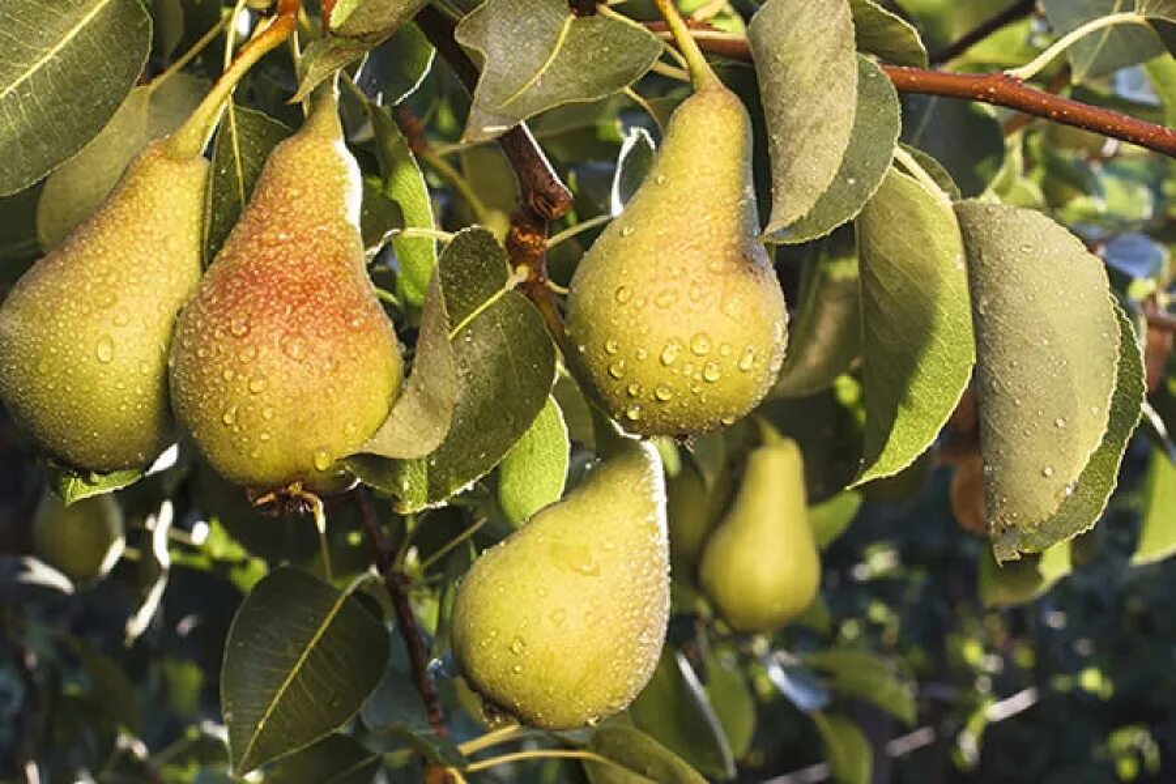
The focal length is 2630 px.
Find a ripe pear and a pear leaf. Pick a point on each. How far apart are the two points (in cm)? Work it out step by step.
Ripe pear: at (289, 324), depth: about 60.7 cm
Pear leaf: at (1045, 376), depth: about 63.2 cm
Difference across the image: about 18.0 cm
Depth difference = 63.2 - 60.7 = 2.5 cm
Total distance = sqrt(difference across the image^2 + depth difference^2) = sqrt(18.0^2 + 2.5^2) = 18.2 cm
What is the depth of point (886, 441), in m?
0.704
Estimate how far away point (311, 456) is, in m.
0.608
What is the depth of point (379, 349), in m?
0.617
